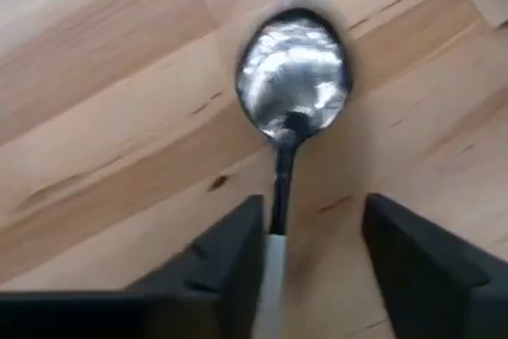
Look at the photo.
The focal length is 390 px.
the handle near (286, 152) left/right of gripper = Left.
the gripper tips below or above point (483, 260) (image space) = Above.
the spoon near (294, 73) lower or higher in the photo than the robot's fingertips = Higher.
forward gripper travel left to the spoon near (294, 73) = 1 centimetre.
